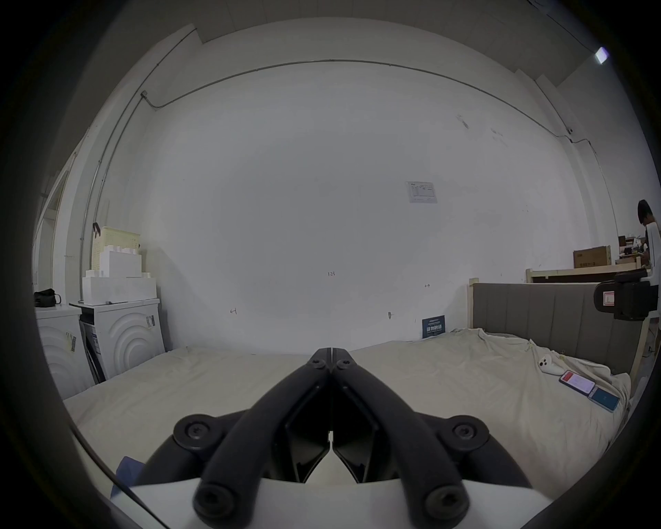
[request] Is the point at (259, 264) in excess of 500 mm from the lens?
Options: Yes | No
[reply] Yes
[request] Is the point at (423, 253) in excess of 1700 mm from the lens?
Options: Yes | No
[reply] No
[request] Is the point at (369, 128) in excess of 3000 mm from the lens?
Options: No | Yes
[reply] No
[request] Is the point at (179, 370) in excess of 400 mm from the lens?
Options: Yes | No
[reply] Yes
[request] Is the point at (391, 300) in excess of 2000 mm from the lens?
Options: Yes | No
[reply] No
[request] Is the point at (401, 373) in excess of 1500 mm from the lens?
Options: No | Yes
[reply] No
